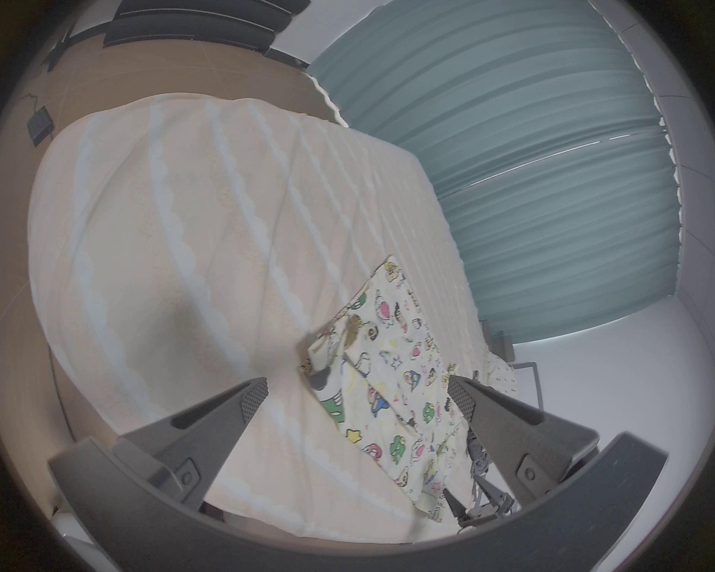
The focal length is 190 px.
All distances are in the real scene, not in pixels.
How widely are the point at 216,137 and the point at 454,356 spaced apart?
2.606 ft

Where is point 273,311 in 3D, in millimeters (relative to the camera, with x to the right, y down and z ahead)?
(-78, 24, 173)

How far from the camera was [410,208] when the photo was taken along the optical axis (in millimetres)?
603

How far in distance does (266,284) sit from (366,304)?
154mm

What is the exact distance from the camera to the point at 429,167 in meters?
1.26

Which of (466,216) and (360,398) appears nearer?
(360,398)

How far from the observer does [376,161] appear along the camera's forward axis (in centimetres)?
49.3

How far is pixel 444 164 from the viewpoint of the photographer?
1.20 m

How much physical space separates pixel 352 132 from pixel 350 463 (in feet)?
2.25

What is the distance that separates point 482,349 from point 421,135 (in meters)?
1.63

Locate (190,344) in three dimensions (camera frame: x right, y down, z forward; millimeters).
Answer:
(-121, 43, 110)

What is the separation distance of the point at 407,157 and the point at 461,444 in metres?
1.29

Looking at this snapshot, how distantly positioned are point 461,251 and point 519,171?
76.2cm

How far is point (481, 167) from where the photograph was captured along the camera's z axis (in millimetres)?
1083

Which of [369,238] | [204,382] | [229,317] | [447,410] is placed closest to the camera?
[204,382]

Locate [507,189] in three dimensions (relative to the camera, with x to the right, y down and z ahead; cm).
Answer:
(107.5, -68.9, 106.8)

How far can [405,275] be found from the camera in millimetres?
431

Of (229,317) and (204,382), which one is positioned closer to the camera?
(204,382)

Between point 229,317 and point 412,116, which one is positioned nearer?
point 229,317

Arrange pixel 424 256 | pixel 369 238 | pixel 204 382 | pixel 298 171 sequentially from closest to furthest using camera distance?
pixel 204 382, pixel 298 171, pixel 369 238, pixel 424 256

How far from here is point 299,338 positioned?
0.612ft

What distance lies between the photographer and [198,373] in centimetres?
10.9

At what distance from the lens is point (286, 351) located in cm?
17.2
